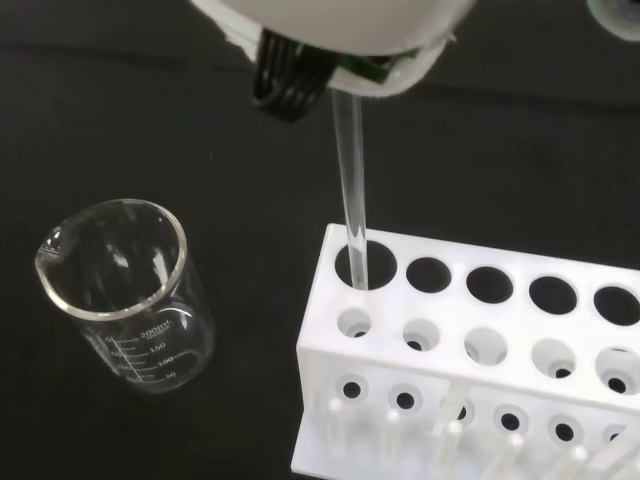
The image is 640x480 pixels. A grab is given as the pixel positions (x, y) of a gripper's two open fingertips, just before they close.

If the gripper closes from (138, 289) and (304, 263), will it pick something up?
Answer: No

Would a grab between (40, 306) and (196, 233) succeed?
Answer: Yes

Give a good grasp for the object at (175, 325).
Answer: [[43, 330], [209, 246]]

